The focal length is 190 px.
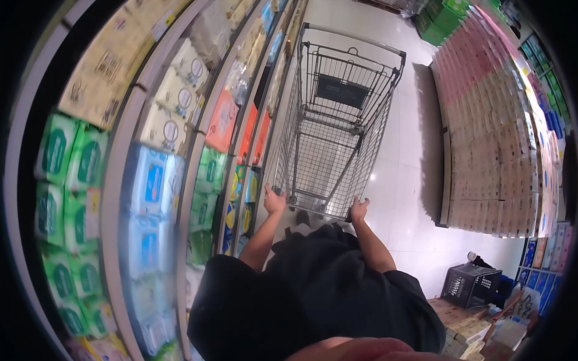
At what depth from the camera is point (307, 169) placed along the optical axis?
1.04 metres

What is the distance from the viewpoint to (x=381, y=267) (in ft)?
1.28

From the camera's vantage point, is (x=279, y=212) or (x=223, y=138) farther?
(x=223, y=138)

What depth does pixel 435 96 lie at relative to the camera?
1.39 metres

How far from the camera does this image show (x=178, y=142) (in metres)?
0.46

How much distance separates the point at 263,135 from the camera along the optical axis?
1.28 meters

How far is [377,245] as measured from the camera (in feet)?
1.57

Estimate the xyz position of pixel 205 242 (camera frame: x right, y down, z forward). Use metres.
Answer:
(-0.378, 0.282, 0.760)

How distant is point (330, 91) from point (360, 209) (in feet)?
2.06

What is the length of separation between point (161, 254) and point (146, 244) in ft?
0.23

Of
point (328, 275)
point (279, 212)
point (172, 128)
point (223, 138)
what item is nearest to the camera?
point (328, 275)

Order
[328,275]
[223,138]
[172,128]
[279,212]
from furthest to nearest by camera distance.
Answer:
[223,138], [279,212], [172,128], [328,275]

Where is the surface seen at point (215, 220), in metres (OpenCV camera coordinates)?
(-0.343, 0.186, 0.820)

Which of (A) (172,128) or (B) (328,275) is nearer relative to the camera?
(B) (328,275)

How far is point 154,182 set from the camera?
391mm

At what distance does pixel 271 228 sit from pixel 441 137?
1.86m

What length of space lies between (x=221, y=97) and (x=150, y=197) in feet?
1.63

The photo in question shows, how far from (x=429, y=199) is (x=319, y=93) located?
1.33 meters

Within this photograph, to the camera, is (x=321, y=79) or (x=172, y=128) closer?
(x=172, y=128)

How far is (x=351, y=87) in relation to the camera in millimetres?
840

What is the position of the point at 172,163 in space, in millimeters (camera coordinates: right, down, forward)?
(-330, -48, 457)

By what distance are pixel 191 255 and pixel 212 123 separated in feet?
1.82

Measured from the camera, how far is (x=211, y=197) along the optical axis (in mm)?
786
